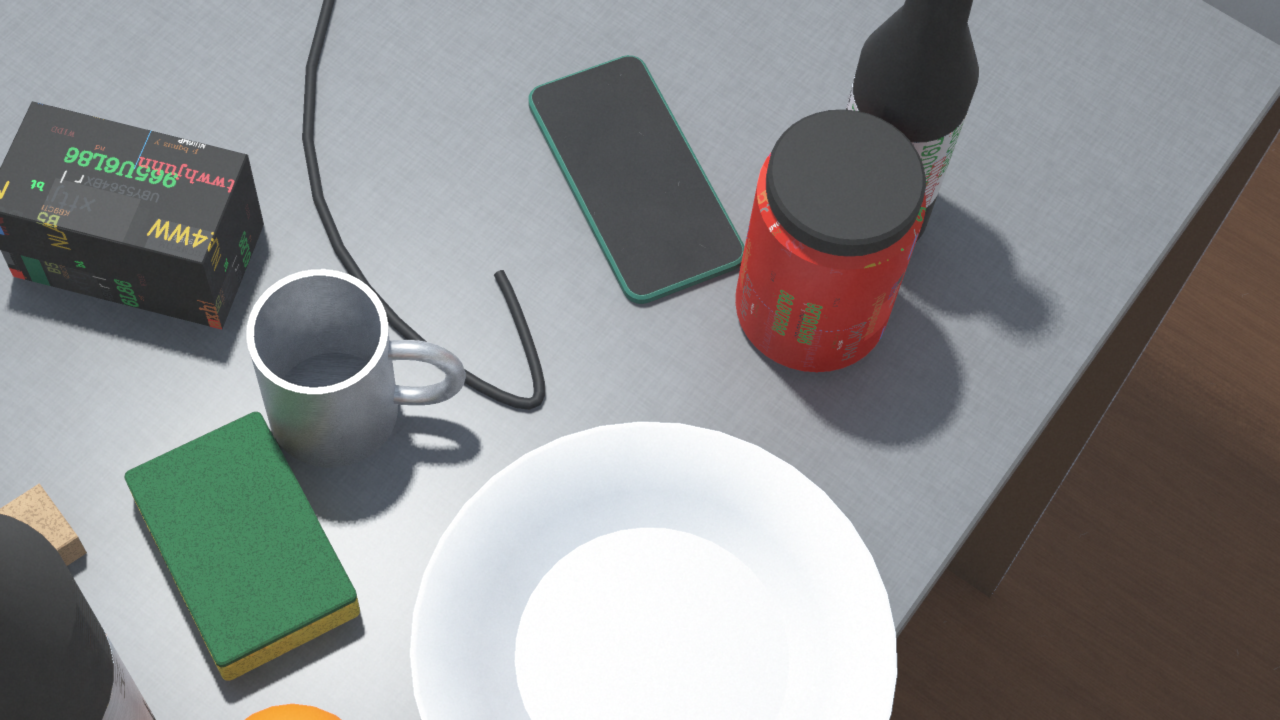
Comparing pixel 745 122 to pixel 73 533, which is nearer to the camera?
pixel 73 533

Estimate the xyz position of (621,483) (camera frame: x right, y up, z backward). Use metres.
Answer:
(-0.009, -0.063, -1.017)

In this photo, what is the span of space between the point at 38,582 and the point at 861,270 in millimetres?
420

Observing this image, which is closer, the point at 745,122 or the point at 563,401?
the point at 563,401

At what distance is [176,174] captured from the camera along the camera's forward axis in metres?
1.015

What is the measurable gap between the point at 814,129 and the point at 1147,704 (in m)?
1.161

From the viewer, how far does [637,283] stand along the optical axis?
3.523ft

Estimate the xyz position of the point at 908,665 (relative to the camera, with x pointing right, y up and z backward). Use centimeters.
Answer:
(26.5, -30.1, -196.1)

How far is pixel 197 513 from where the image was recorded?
0.981 meters

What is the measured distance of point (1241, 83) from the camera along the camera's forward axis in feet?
3.819

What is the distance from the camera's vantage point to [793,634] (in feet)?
3.257

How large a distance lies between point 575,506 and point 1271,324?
4.444 ft

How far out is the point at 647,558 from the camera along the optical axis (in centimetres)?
100.8

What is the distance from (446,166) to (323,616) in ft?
0.914

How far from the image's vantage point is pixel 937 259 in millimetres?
1100

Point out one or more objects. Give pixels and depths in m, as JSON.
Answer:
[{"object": "phone", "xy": [636, 179], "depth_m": 1.103}, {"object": "mug", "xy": [329, 350], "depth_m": 1.048}]

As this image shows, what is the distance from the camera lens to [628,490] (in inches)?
40.04

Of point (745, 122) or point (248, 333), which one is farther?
point (745, 122)
